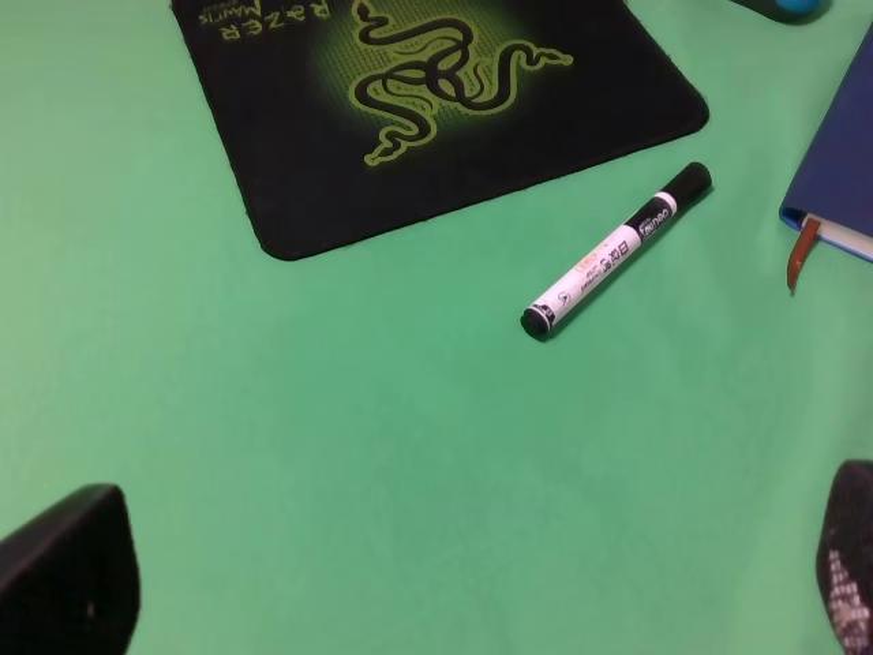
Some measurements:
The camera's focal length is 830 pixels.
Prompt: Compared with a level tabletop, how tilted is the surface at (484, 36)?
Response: 1 deg

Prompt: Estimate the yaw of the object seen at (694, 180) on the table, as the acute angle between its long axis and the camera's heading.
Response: 43 deg

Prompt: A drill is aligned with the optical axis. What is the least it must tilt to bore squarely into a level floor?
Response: 32 deg

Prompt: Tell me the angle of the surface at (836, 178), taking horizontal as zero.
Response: 2 deg

